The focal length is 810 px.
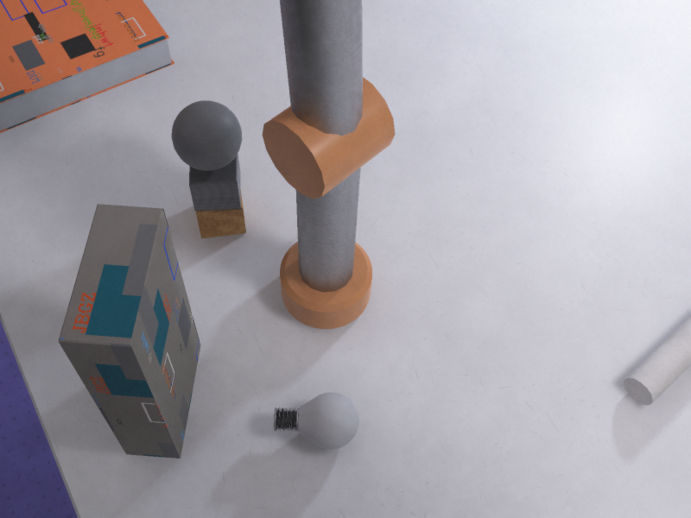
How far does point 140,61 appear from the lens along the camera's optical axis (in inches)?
29.36

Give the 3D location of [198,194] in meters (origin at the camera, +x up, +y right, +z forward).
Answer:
(0.049, -0.112, 0.615)

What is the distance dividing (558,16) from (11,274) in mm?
573

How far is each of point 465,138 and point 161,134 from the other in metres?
0.273

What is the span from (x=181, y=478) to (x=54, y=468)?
937 millimetres

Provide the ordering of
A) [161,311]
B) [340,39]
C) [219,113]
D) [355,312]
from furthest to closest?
[355,312] → [219,113] → [161,311] → [340,39]

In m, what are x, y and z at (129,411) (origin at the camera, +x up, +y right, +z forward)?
(-0.093, -0.131, 0.494)

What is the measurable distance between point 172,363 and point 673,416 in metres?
0.362

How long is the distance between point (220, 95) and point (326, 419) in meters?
0.345

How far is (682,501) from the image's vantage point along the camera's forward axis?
22.04 inches

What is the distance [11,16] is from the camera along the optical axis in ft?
2.458

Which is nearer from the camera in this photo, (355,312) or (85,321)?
(85,321)

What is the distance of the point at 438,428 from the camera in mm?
583

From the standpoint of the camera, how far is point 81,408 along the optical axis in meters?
0.583

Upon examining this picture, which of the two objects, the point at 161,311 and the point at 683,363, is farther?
the point at 683,363

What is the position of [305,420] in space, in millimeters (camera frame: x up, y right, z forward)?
(-110, -27, 551)

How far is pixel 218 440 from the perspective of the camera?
0.573 m

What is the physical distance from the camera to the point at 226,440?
0.573 m

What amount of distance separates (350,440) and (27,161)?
0.378 meters

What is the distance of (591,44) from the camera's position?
0.800 meters

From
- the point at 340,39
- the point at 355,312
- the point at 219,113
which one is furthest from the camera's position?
the point at 355,312

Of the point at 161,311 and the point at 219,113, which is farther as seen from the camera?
the point at 219,113

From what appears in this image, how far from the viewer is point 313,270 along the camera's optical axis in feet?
1.897
